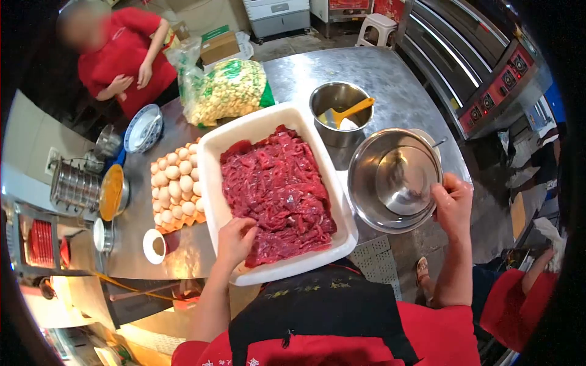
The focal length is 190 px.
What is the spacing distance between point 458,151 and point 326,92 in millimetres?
538

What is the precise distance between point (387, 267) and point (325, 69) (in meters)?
1.222

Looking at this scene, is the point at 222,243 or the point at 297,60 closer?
the point at 222,243

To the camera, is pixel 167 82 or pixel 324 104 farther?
pixel 167 82

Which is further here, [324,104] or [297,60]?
[297,60]

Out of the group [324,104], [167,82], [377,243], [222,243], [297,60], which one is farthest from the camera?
[377,243]

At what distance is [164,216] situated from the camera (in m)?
0.512

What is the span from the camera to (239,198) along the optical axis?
1.655 ft

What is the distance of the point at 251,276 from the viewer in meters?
0.366

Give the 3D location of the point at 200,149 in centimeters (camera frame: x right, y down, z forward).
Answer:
(-23.4, -9.6, 46.7)

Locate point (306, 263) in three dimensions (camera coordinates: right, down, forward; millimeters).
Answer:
(41, 162, 363)

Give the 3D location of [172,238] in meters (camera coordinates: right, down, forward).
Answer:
(-0.400, 0.191, 0.549)

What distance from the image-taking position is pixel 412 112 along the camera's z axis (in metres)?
0.544

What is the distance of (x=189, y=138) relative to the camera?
650 millimetres

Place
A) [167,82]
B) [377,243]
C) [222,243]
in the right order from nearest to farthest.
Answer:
[222,243] < [167,82] < [377,243]

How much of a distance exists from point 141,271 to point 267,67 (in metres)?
1.021

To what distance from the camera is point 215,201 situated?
1.536 feet

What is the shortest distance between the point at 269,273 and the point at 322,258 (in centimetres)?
11.6

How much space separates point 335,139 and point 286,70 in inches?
14.77

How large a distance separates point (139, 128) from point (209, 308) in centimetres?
85.1

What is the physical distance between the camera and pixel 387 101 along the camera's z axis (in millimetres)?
564

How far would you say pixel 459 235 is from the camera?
17.9 centimetres

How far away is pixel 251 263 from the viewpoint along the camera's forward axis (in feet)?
1.444
